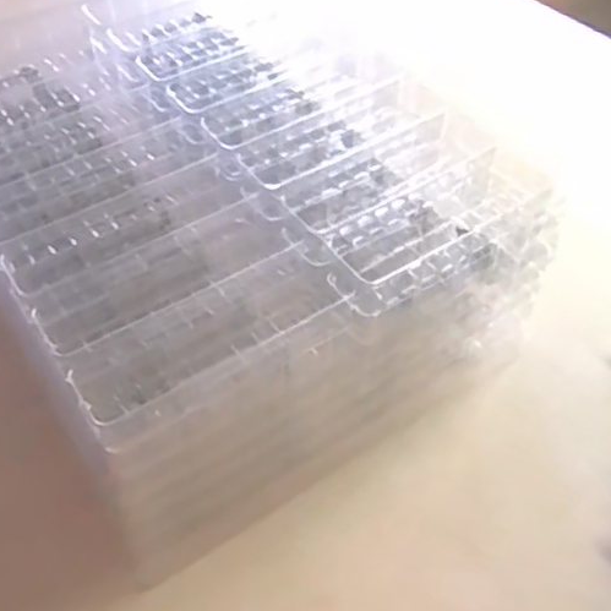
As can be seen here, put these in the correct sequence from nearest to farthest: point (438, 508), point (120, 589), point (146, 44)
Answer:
point (120, 589) → point (438, 508) → point (146, 44)

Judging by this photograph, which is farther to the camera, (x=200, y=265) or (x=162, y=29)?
(x=162, y=29)

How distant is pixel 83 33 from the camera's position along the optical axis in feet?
2.125

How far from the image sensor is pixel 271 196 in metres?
0.495

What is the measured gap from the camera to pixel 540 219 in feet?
1.704

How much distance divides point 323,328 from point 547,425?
0.227m

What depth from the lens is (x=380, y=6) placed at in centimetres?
109.7

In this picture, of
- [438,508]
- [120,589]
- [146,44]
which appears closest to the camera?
[120,589]

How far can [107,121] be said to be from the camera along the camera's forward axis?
1.934ft

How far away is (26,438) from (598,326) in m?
0.475

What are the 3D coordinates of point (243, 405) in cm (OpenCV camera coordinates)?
(-3.6, 5.7, 43.7)

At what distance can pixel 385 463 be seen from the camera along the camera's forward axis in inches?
21.69

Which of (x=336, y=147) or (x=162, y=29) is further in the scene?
(x=162, y=29)

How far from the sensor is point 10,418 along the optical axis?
56.2 cm

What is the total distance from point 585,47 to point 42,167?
0.848 metres

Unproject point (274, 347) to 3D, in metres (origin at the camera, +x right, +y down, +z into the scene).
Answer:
(-0.018, 0.023, 0.434)

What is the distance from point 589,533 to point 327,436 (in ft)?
0.609

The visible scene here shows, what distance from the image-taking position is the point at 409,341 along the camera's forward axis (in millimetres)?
511

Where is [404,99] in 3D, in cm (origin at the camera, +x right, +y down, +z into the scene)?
(7.8, -16.3, 59.4)

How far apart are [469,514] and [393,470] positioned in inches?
2.32

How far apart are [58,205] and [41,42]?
216 mm

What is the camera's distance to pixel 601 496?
0.532 metres

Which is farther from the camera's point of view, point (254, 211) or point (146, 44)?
point (146, 44)
